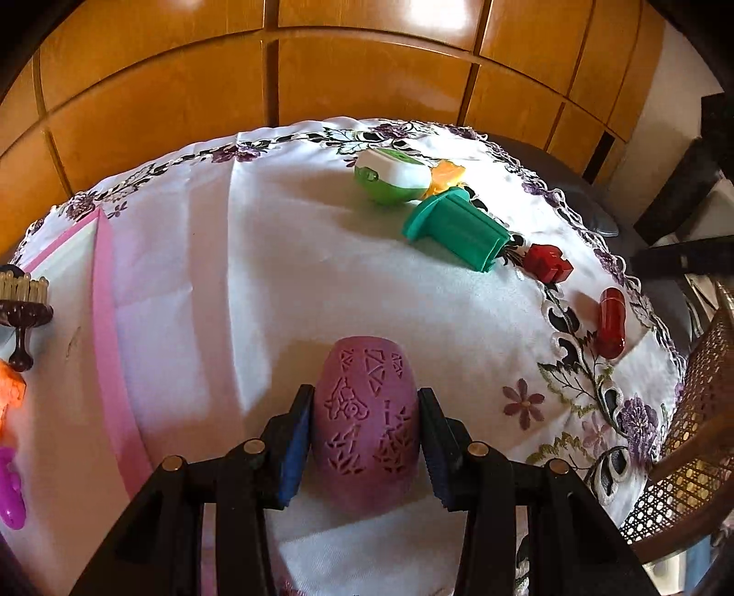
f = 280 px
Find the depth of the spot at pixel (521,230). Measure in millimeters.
I'd estimate 229 millimeters.

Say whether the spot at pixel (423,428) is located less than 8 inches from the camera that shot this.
Yes

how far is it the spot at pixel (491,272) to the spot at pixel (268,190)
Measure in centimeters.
Around 19.3 centimeters.

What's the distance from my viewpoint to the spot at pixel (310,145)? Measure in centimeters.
Roughly 27.7 centimeters from the viewpoint.

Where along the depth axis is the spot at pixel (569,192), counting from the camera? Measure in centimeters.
Roughly 33.8 centimeters from the viewpoint.

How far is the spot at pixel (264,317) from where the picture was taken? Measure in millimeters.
I'd estimate 144 millimeters.

